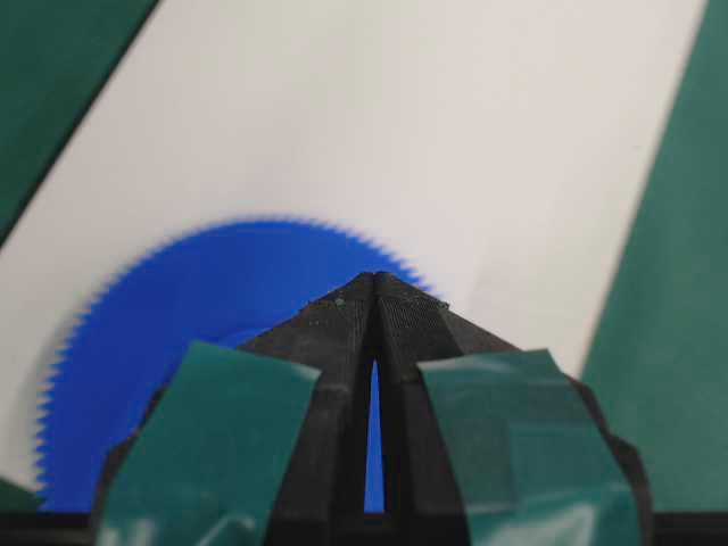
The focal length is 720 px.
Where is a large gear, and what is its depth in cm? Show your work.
Position in the image: (195, 317)
Opposite edges: (38, 438), (337, 230)
Span in pixels = sqrt((337 - 38)^2 + (438 - 230)^2) = 364 px
Real span ≈ 12.5 cm
Depth = focal length * real span / span in pixels = 720 * 12.5 / 364 = 24.7 cm
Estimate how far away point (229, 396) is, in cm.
7.9
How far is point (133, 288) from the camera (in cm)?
25.7
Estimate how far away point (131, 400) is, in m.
0.25
